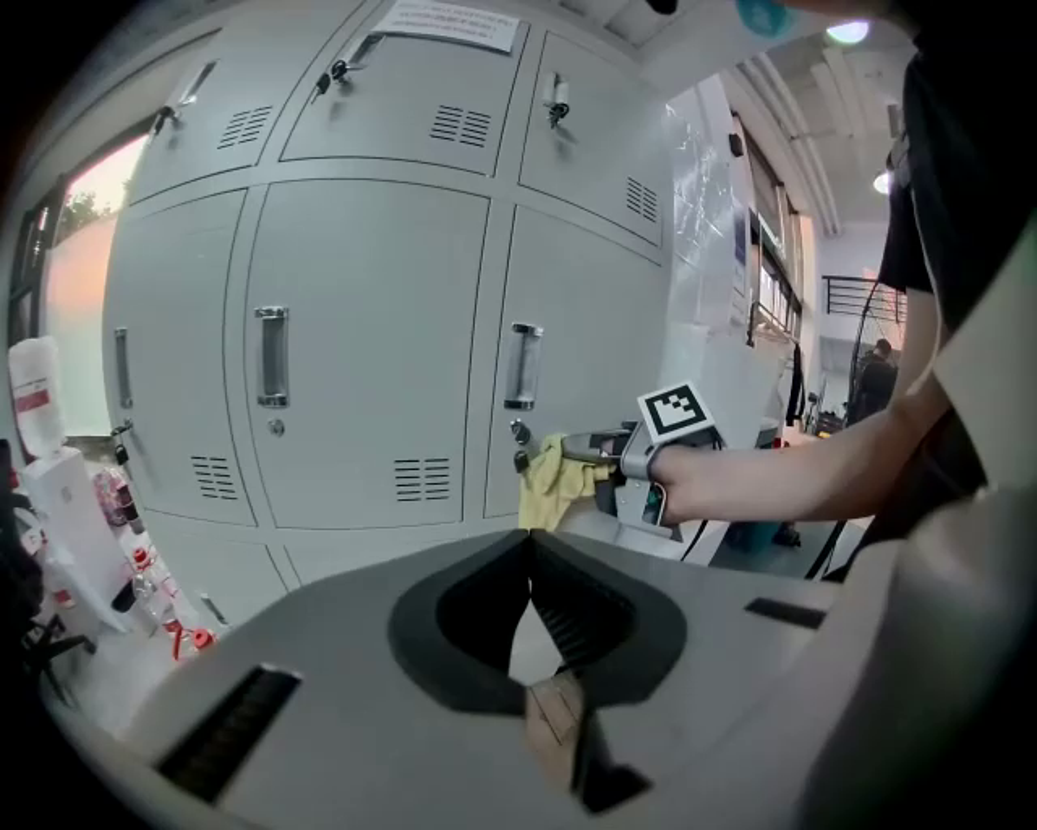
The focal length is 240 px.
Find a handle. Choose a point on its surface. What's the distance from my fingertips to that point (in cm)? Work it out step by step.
Where the fingertips would meet: at (540, 525), depth ≈ 11.0 cm
Handle: at (524, 352), depth ≈ 29.7 cm
Forward = object depth − fingertip depth = 29.7 − 11.0 = 18.7 cm
Right of the fingertips ≈ -0.7 cm
Down from the fingertips ≈ -12.8 cm
Distance = √(forward² + right² + down²) = √(18.7² + (-0.7)² + (-12.8)²) = 22.7 cm
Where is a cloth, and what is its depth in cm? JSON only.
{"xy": [553, 482], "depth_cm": 30.6}
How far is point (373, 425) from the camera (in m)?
0.25
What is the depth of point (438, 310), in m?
0.25
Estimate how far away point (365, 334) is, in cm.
22.4
